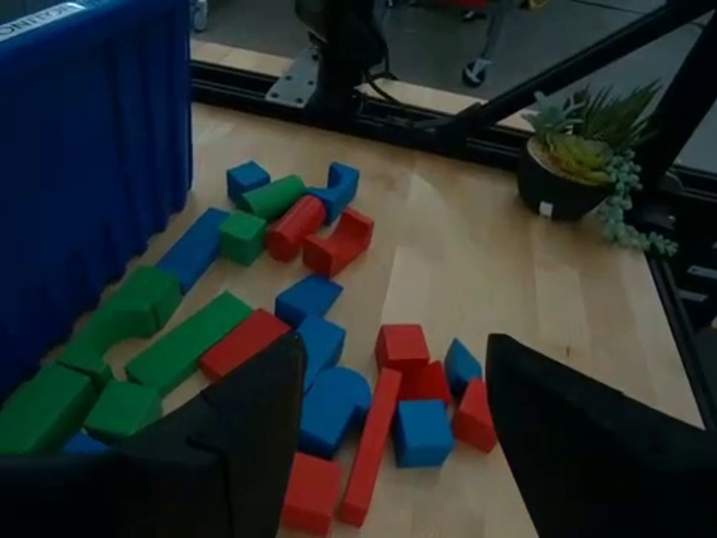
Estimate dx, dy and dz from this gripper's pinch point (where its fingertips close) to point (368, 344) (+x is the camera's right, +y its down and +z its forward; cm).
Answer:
(-0.2, 3.7, 25.5)

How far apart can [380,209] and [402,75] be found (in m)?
2.337

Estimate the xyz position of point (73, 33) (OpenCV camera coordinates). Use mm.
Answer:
(-132, -109, 222)

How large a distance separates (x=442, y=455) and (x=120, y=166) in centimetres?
28.0

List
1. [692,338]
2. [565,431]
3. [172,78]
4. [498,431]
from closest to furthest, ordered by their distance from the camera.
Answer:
1. [565,431]
2. [498,431]
3. [172,78]
4. [692,338]

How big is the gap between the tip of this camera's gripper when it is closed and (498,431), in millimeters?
26

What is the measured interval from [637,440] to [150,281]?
1.092 feet

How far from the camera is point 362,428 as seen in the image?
1.000 feet

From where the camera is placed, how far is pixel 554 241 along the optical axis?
0.489m

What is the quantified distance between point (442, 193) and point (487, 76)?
8.097 ft

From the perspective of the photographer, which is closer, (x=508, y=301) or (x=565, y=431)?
(x=565, y=431)

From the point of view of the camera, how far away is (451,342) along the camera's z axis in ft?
1.230

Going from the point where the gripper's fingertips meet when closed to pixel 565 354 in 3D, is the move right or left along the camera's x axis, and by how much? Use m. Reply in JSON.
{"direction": "right", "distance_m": 0.155}

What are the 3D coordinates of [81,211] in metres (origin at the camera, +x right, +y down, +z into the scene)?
(-0.172, -0.036, 0.296)

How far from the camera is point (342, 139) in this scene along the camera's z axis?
572mm

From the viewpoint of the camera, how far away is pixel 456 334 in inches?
15.10

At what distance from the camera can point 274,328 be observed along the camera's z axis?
1.124 ft

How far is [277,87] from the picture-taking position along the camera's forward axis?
594mm

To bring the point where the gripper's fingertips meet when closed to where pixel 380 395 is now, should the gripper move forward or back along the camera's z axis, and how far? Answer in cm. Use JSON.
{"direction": "forward", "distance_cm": 19.0}

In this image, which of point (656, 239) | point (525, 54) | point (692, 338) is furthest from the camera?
point (525, 54)

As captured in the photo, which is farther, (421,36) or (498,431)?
(421,36)

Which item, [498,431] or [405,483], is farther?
[405,483]

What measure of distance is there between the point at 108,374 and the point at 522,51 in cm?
332.0

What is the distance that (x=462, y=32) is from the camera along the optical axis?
10.655 feet

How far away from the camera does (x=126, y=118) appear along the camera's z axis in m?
0.307

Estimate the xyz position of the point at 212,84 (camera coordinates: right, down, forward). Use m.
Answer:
(-0.182, -0.230, 0.601)

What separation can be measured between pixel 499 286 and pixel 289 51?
253.0 cm
